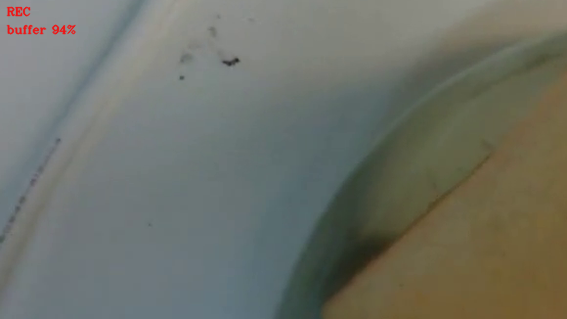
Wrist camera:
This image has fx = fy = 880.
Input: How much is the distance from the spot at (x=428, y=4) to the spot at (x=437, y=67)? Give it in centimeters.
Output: Looks like 1.6 cm.
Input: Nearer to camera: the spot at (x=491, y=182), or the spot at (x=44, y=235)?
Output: The nearer one is the spot at (x=491, y=182).
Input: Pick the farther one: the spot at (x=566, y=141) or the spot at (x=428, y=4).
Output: It's the spot at (x=428, y=4).
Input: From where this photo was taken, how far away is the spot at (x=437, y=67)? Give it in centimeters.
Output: Around 20.3 cm.
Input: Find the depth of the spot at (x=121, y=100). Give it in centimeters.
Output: 23.4 cm from the camera.
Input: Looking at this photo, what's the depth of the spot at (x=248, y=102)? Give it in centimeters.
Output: I'd estimate 22.0 cm.
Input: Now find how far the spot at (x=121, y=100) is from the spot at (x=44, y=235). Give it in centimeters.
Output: They're about 4.1 cm apart.
